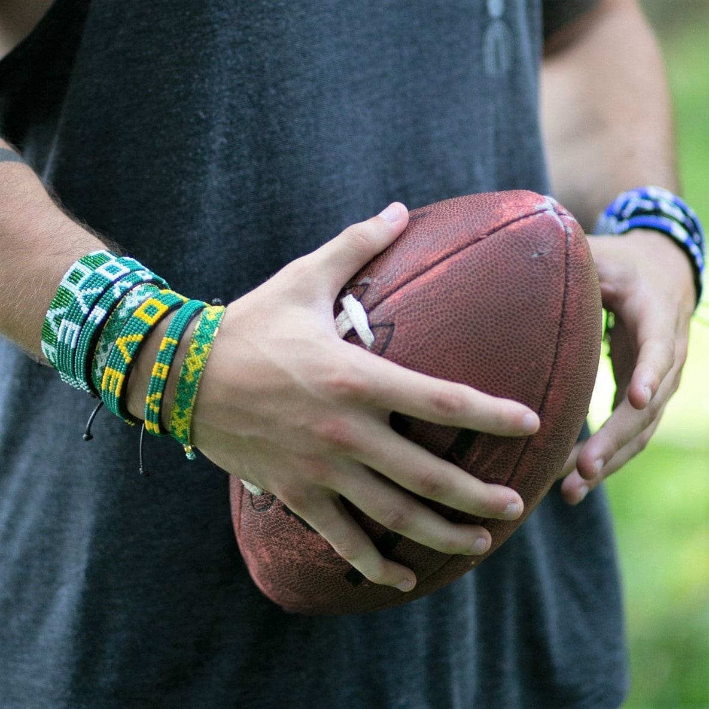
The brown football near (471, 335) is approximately 143 mm in width.
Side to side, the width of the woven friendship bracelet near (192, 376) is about 10 mm.
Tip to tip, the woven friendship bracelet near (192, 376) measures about 76 mm.
